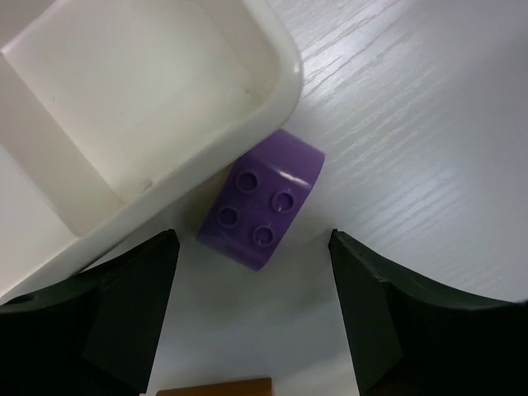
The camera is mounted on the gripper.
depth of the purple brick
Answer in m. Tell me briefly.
About 0.127 metres.
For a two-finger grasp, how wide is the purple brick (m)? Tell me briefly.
Around 0.031 metres, I'd say.
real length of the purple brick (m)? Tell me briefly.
0.056 metres, roughly.
